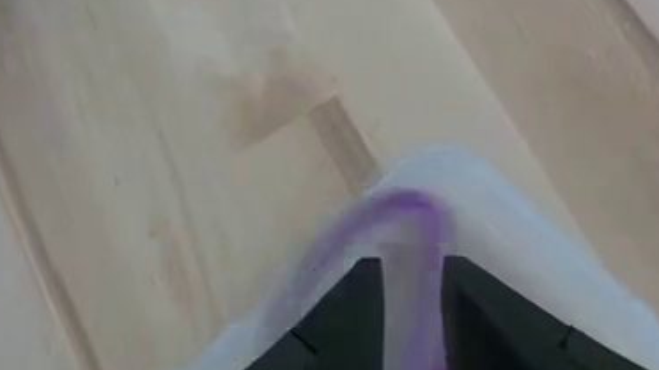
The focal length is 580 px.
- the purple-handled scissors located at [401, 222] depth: 18 centimeters
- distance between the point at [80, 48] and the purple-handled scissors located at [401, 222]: 14 centimeters
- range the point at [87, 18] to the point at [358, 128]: 12 centimeters
